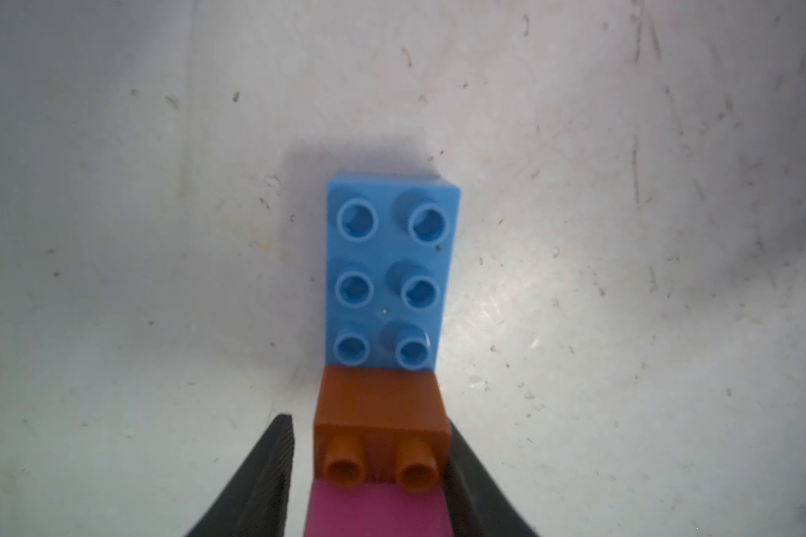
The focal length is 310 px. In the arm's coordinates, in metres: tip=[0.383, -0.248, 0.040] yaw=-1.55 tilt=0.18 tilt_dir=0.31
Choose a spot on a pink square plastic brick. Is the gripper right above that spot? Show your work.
Pink square plastic brick: at (375, 510)
Where the gripper would land: (366, 432)
Offset right in the picture ≈ 0.003 m
Offset up in the picture ≈ 0.005 m, ignoring height (the point only appears below the landing spot because of the viewpoint)
Picture right, in the arm's axes = (cos(yaw), sin(yaw)) = (cos(-1.55), sin(-1.55)) = (0.021, -1.000)
Picture up, in the arm's axes = (-sin(yaw), cos(yaw)) = (1.000, 0.021)
Move = offset right × picture right + offset up × picture up = 0.003 × (0.021, -1.000) + 0.005 × (1.000, 0.021) = (0.005, -0.003) m
Target = tip + move = (0.383, -0.248) + (0.005, -0.003) = (0.388, -0.251) m
Distance to move = √(0.005² + (-0.003)²) = 0.006 m
Lined up (within 0.02 m)? 0.006 < 0.02, so yes
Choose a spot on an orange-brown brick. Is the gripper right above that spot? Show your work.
Orange-brown brick: at (380, 405)
Where the gripper would land: (366, 432)
Offset right in the picture ≈ 0.003 m
Offset up in the picture ≈ 0.021 m
Picture right, in the arm's axes = (cos(yaw), sin(yaw)) = (cos(-1.55), sin(-1.55)) = (0.021, -1.000)
Picture up, in the arm's axes = (-sin(yaw), cos(yaw)) = (1.000, 0.021)
Move = offset right × picture right + offset up × picture up = 0.003 × (0.021, -1.000) + 0.021 × (1.000, 0.021) = (0.021, -0.003) m
Target = tip + move = (0.383, -0.248) + (0.021, -0.003) = (0.404, -0.251) m
Distance to move = √(0.021² + (-0.003)²) = 0.021 m
Lined up (within 0.02 m)? 0.021 ≥ 0.02, so no
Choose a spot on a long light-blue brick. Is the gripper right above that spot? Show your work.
Long light-blue brick: at (389, 271)
Where the gripper would land: (366, 432)
Offset right in the picture ≈ 0.006 m
Offset up in the picture ≈ 0.050 m
Picture right, in the arm's axes = (cos(yaw), sin(yaw)) = (cos(-1.55), sin(-1.55)) = (0.021, -1.000)
Picture up, in the arm's axes = (-sin(yaw), cos(yaw)) = (1.000, 0.021)
Move = offset right × picture right + offset up × picture up = 0.006 × (0.021, -1.000) + 0.050 × (1.000, 0.021) = (0.050, -0.005) m
Target = tip + move = (0.383, -0.248) + (0.050, -0.005) = (0.433, -0.253) m
Distance to move = √(0.050² + (-0.005)²) = 0.050 m
Lined up (within 0.02 m)? 0.050 ≥ 0.02, so no
